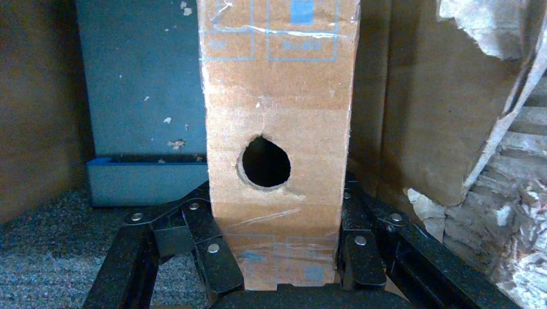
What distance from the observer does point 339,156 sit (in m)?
0.098

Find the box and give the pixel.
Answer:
(280, 97)
